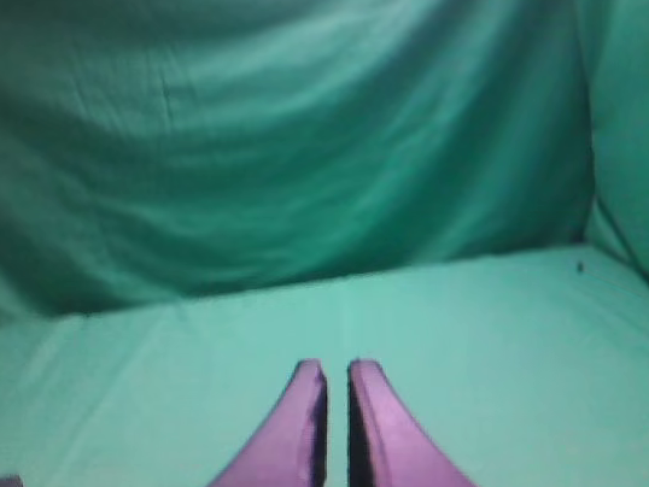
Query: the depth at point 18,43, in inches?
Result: The camera is 24.8 inches from point 18,43.
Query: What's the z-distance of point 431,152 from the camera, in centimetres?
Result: I'd say 64.2 centimetres.
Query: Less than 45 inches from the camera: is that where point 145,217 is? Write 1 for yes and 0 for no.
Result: 1
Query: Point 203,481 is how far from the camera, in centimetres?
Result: That's 43.3 centimetres.
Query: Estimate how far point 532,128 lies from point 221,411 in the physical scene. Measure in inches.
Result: It's about 16.9 inches.
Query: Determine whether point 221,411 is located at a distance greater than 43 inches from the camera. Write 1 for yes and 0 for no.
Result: 0
